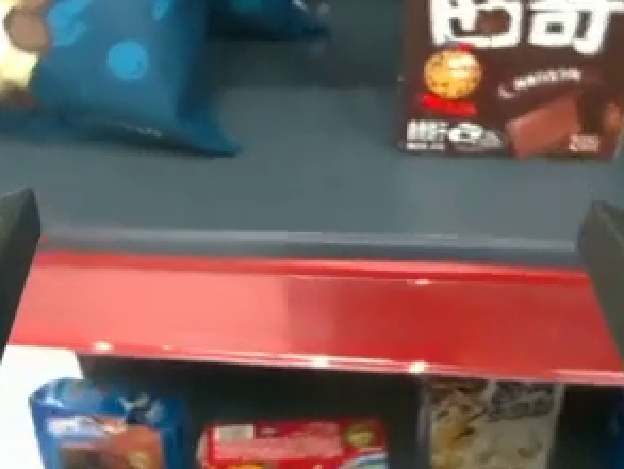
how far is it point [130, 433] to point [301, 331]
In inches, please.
15.3 inches
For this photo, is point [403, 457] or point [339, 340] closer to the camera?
point [339, 340]
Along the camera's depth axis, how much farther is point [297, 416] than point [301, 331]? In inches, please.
15.4 inches
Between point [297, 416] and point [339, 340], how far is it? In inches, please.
16.3 inches
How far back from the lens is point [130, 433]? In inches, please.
23.5 inches
